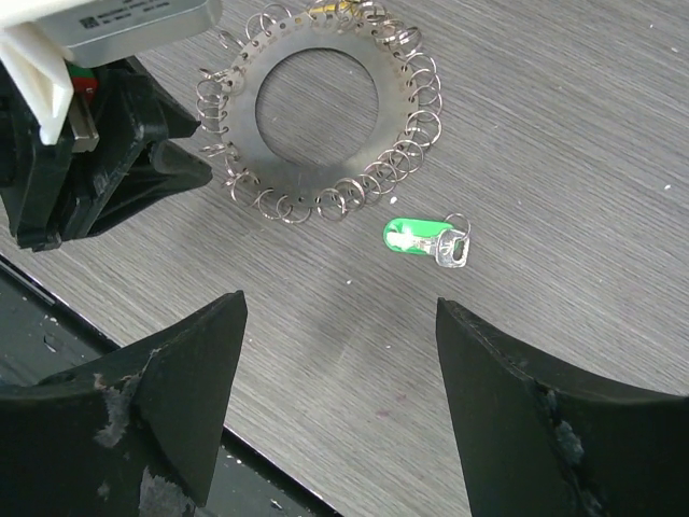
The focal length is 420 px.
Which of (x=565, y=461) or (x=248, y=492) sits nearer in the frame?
(x=565, y=461)

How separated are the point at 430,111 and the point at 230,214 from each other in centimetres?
15.3

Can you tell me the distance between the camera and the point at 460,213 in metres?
0.276

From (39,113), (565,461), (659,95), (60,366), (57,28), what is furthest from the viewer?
(60,366)

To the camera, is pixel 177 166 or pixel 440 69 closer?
pixel 177 166

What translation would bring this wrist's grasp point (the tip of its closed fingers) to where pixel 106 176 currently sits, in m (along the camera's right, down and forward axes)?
(-0.084, -0.047, 0.001)

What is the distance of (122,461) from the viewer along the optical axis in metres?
0.070

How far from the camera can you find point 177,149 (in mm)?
200

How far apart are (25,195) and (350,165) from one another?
7.34 inches

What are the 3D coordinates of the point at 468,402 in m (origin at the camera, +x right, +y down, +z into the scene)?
(0.033, 0.038, 0.112)

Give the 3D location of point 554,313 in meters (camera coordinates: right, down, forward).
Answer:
(0.132, 0.035, 0.264)

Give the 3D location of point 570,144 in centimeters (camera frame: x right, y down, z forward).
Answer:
(14.6, -7.4, 27.2)

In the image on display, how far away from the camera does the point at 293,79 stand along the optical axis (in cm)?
29.7

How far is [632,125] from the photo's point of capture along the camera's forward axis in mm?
269

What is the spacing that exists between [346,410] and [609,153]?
238 millimetres

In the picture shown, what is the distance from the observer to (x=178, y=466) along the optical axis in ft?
0.309

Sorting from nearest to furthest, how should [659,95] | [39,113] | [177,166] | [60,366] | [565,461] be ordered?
1. [565,461]
2. [39,113]
3. [177,166]
4. [659,95]
5. [60,366]

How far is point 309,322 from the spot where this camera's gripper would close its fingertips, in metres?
0.135

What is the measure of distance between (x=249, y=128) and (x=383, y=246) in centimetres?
12.6

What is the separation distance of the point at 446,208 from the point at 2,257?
12.85 inches

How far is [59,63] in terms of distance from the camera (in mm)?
97

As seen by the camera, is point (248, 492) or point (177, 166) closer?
point (177, 166)

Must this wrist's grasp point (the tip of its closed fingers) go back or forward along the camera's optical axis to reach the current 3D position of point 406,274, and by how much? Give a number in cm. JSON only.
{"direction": "forward", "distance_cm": 12.7}

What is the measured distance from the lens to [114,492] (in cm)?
7.2

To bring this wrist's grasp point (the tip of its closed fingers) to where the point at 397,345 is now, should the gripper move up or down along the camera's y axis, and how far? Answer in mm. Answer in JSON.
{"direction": "down", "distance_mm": 38}

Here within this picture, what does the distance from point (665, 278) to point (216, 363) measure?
0.897ft

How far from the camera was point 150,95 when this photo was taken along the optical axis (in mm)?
136
